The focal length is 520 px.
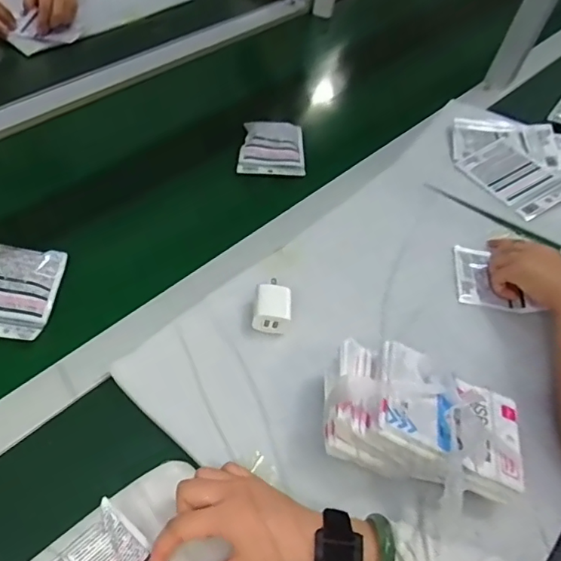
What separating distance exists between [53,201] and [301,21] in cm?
74.4

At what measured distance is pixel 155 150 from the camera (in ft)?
2.549

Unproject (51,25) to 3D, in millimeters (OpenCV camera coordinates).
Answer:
(-416, -451, 957)

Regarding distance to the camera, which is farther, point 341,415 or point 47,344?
point 47,344

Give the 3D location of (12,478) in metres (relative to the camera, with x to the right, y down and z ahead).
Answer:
(-0.236, 0.174, 0.408)

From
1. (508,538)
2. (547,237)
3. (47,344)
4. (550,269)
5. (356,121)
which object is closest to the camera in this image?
(508,538)

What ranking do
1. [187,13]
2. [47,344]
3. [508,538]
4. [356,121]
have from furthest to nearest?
[356,121]
[187,13]
[47,344]
[508,538]

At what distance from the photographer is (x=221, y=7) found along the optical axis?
121.9 cm

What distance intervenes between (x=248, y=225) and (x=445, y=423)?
15.53 inches

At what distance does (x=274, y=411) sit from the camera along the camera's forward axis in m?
0.511

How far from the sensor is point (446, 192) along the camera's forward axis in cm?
81.6

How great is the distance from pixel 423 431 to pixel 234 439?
0.166 m

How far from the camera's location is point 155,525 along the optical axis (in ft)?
1.320

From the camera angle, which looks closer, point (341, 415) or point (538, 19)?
point (341, 415)

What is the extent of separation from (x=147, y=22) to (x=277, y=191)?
56.6 cm

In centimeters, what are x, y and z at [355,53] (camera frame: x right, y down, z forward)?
(20.9, -68.8, 182.0)

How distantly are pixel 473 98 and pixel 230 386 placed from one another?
2.738 feet

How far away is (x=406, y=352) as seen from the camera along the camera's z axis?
51.3 cm

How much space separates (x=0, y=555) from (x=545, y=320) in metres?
0.608

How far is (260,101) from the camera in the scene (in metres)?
1.565

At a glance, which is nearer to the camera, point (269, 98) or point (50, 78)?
point (50, 78)

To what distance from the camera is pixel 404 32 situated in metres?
1.639

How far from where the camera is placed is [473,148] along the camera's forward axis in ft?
2.901
